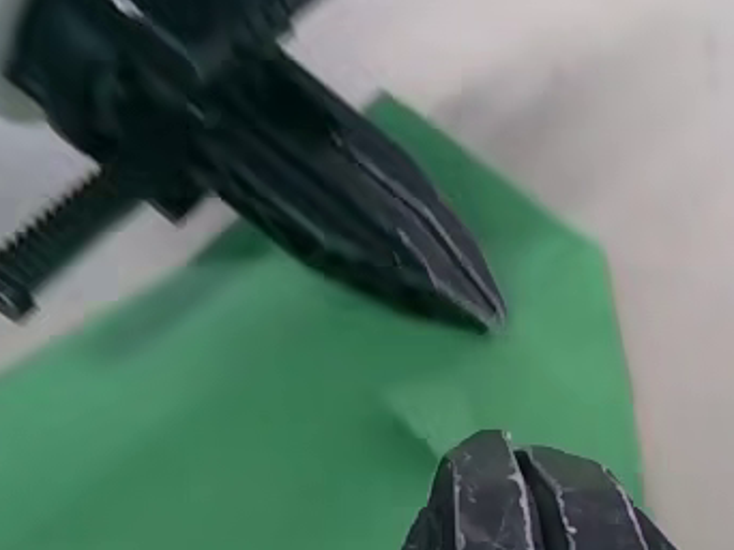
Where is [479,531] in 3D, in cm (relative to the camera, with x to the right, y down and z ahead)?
(0.9, 2.2, 6.9)

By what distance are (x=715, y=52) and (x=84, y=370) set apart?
212mm

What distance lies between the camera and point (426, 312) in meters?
0.187

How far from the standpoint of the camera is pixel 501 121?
0.250 meters

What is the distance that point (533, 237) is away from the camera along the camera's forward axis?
0.207 metres

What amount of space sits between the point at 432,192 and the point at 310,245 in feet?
0.096

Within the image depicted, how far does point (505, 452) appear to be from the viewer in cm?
8.2

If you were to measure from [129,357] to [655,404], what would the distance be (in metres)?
0.115

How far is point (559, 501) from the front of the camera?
0.073m

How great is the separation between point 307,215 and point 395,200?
0.062ft

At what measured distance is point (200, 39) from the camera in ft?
0.549

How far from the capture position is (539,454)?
0.082 m

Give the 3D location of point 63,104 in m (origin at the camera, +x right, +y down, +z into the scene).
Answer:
(-0.060, -0.034, 0.179)

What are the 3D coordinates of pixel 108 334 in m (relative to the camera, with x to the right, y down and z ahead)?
(-0.060, 0.014, 0.202)

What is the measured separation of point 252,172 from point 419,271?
0.040 metres

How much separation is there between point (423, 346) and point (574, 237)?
0.169 ft

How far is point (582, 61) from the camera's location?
0.893 feet

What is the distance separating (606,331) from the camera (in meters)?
0.182
